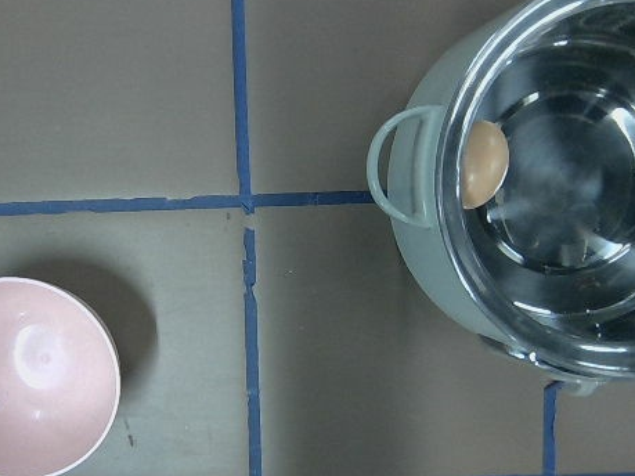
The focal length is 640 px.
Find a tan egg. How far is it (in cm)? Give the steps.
Position in the image: (486, 154)
Edge pixels: (482, 203), (488, 122)
Apparent span = sqrt((488 - 482)**2 + (203 - 122)**2) = 81 px
Actual span ~ 5.4 cm
Distance from the camera = focal length * actual span / apparent span = 640 * 5.4 / 81 = 42.7 cm
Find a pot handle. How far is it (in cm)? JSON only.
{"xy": [430, 112], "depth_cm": 37.8}
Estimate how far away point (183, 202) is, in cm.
50.6
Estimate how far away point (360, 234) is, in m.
0.506
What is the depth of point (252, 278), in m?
0.513
